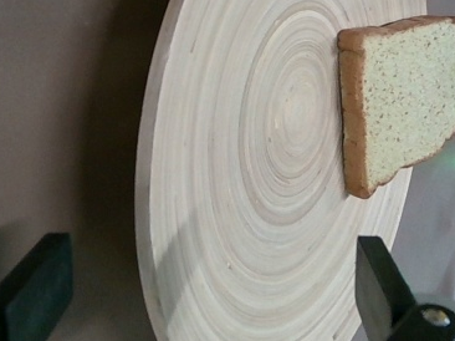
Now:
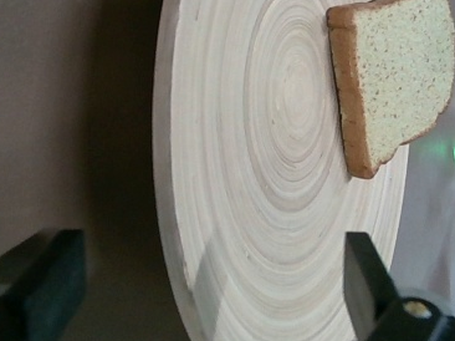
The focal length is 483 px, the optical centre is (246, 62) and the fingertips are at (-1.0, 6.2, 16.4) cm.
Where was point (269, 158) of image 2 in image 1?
[262, 174]
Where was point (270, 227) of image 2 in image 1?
[256, 239]
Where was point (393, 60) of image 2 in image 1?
[401, 85]
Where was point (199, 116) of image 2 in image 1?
[189, 138]
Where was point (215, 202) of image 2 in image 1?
[198, 216]
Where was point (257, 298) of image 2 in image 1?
[234, 306]
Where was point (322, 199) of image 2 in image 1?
[315, 215]
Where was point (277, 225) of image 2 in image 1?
[264, 238]
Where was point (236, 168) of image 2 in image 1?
[226, 184]
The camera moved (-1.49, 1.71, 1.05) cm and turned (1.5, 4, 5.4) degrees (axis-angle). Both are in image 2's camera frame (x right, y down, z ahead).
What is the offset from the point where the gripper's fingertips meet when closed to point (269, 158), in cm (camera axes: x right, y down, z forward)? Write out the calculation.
In image 1: (262, 174)
Lens distortion: small
With the camera's turn undone = (262, 174) rotated by (-1.5, -4, -5.4) degrees = (239, 187)
Disparity in x = 239 − 269 = -30 px
Pixels from centre = 239 − 246 = -7 px
Depth = (focal length × move right − pixels from centre × move ahead) ÷ disparity = (483 × (-1.49) − (-7) × 1.05) ÷ (-30) = (-719.67 − (-7.35)) ÷ (-30) = -712.32 ÷ (-30) = 23.7 cm
Right of the camera = (x − centre x) × depth ÷ focal length = (269 − 246) × 23.7 ÷ 483 = 1.1 cm
Down from the camera = (y − centre y) × depth ÷ focal length = (158 − 62) × 23.7 ÷ 483 = 4.7 cm
Offset = (right, down, depth) − fingertips = (1.1, 4.7, 23.7) − (-1.0, 6.2, 16.4) = (2.1, -1.5, 7.3) cm
Between the fingers? no
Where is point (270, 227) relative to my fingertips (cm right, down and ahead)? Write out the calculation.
In image 1: (256, 239)
Lens distortion: small
With the camera's turn undone = (256, 239) rotated by (-1.5, -4, -5.4) degrees = (240, 253)
Disparity in x = 240 − 270 = -30 px
Pixels from centre = 240 − 246 = -6 px
Depth = (focal length × move right − pixels from centre × move ahead) ÷ disparity = (483 × (-1.49) − (-6) × 1.05) ÷ (-30) = (-719.67 − (-6.3)) ÷ (-30) = -713.37 ÷ (-30) = 23.8 cm
Right of the camera = (x − centre x) × depth ÷ focal length = (270 − 246) × 23.8 ÷ 483 = 1.2 cm
Down from the camera = (y − centre y) × depth ÷ focal length = (227 − 62) × 23.8 ÷ 483 = 8.1 cm
Offset = (right, down, depth) − fingertips = (1.2, 8.1, 23.8) − (-1.0, 6.2, 16.4) = (2.2, 1.9, 7.4) cm
Between the fingers? no
